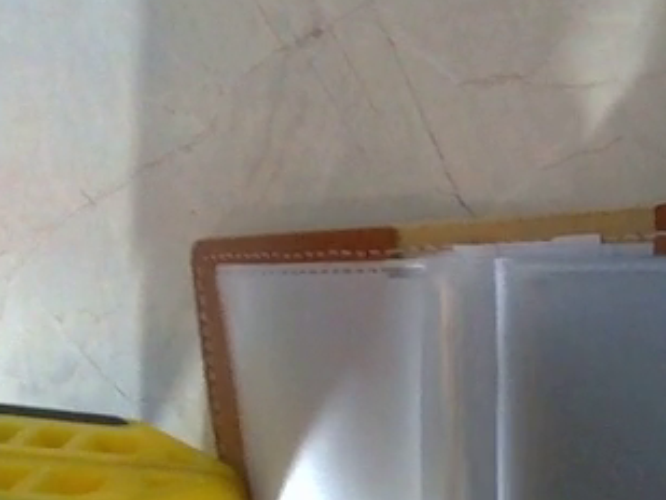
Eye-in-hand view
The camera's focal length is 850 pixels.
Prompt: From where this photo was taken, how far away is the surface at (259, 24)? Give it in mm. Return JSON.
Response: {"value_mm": 161}

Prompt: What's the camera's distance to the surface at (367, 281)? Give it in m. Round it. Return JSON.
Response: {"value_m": 0.14}

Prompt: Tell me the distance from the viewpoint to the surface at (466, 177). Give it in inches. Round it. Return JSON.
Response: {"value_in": 5}

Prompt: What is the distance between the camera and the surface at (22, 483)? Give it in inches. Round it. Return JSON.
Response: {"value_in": 6}

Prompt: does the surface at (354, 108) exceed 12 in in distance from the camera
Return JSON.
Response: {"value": false}

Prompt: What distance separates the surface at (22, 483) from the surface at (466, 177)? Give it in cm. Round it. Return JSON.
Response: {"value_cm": 9}

